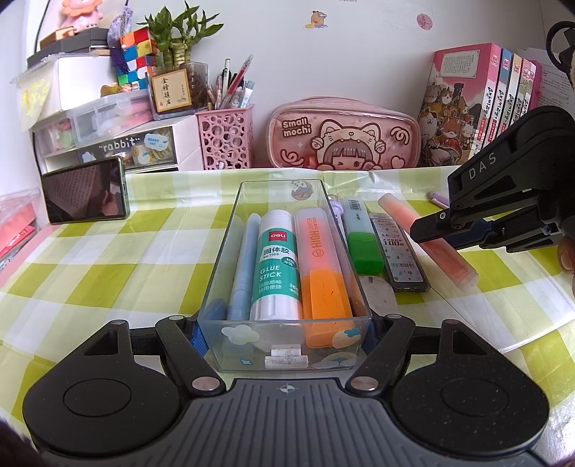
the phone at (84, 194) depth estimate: 26.1 cm.
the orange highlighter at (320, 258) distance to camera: 15.4 cm.
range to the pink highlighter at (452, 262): 15.6 cm.
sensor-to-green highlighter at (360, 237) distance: 20.4 cm.
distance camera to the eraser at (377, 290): 15.9 cm.
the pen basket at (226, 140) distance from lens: 34.9 cm.
